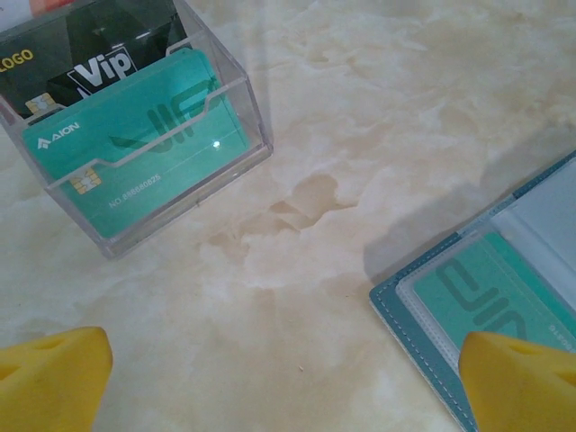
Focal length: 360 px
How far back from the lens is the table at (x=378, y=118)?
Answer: About 8.5 in
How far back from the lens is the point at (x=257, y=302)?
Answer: About 6.6 in
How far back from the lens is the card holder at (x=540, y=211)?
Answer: About 7.0 in
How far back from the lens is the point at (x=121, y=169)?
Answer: About 6.4 in
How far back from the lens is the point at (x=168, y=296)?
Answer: About 6.7 in
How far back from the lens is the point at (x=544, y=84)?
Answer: About 9.0 in
